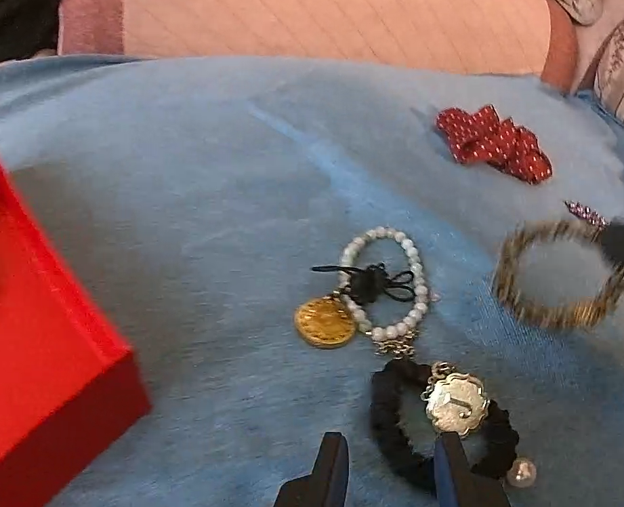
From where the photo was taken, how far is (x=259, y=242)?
8.17 inches

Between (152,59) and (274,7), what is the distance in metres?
0.16

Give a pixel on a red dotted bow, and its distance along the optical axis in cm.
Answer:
(494, 144), 28.6 cm

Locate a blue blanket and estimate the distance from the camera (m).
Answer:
[179, 237], 0.204 m

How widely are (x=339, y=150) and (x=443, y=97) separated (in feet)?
0.71

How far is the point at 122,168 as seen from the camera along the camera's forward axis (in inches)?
9.69

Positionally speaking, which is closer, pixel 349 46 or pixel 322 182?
pixel 322 182

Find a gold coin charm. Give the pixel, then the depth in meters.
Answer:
[323, 323], 0.170 meters

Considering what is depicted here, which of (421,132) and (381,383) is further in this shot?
(421,132)

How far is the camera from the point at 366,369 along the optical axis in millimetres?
158

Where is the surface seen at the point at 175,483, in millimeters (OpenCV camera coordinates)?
(-48, 71, 116)

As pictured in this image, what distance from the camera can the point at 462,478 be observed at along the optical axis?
8.1 centimetres

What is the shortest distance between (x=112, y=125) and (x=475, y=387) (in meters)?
0.31

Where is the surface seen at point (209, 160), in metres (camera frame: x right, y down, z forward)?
(-0.067, -0.060, 0.259)

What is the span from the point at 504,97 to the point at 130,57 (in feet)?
1.56

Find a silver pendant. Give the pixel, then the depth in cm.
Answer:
(455, 404), 13.6 cm

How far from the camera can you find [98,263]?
18.6 cm

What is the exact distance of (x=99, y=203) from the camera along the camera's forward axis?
0.22 metres

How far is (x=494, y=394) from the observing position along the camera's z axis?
0.507 feet

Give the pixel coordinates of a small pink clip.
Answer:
(586,215)

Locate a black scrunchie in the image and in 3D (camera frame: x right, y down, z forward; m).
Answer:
[396, 427], at (0.028, 0.059, 0.132)

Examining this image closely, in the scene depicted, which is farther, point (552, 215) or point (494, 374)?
point (552, 215)

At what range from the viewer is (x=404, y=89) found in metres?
0.42
